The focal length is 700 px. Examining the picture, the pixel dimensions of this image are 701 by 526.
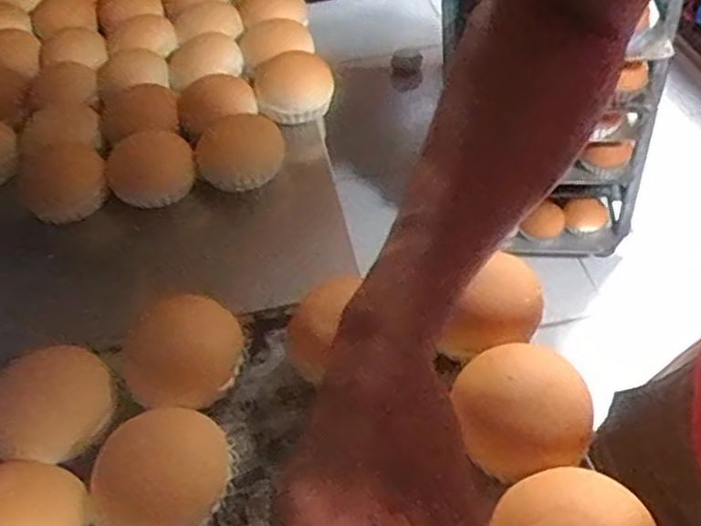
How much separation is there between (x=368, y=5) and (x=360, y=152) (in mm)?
673

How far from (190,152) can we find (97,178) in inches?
3.83

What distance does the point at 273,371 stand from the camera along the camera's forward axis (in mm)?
564

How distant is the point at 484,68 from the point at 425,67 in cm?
185.1

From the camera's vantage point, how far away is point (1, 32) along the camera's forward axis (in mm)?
900

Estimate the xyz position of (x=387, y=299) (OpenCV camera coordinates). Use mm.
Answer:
(16, 16, 304)

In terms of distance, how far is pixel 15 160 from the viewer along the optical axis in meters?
0.733

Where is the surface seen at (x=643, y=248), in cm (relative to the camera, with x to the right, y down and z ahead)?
(63.1, -3.0, 150.1)

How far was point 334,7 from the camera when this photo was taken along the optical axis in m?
2.293

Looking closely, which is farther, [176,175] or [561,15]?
[176,175]

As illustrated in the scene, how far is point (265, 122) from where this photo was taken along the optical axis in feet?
2.531

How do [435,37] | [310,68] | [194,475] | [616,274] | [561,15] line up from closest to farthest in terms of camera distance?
[561,15], [194,475], [310,68], [616,274], [435,37]

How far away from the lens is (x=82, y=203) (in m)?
0.713

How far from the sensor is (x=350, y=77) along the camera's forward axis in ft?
6.867

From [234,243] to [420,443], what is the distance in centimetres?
57.7

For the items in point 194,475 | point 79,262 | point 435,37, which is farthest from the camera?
point 435,37

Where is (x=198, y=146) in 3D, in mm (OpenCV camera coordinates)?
(-159, -122, 731)

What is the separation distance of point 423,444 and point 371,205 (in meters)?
1.452

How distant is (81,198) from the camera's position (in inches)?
28.02

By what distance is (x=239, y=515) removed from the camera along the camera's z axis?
19.03 inches

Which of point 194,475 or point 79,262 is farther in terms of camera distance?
point 79,262

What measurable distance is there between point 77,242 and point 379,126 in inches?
54.62
